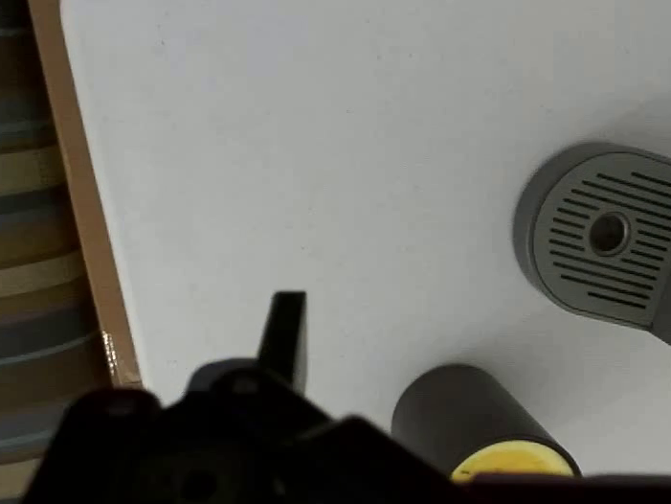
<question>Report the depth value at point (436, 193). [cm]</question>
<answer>44.1cm</answer>
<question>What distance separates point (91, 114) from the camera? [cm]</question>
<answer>40.4cm</answer>
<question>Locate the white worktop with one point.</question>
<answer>(332, 132)</answer>
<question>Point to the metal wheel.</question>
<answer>metal wheel not found</answer>
